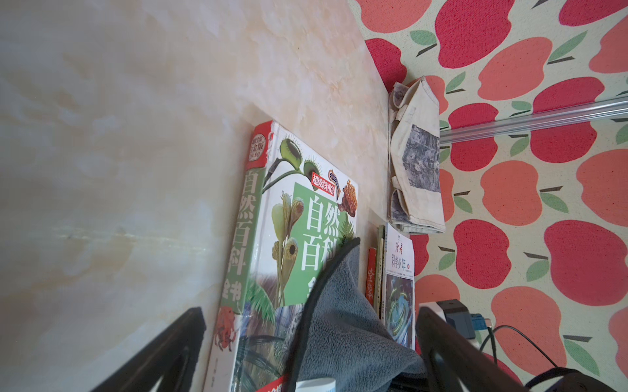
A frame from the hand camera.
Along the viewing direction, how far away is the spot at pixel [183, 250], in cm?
Depth: 14.6 centimeters.
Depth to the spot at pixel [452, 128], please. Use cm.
Roughly 76.7 centimeters.
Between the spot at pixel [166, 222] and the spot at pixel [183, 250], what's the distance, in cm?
My estimate is 2.0 centimeters.
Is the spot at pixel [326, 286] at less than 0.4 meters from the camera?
yes
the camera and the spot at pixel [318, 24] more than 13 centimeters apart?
yes
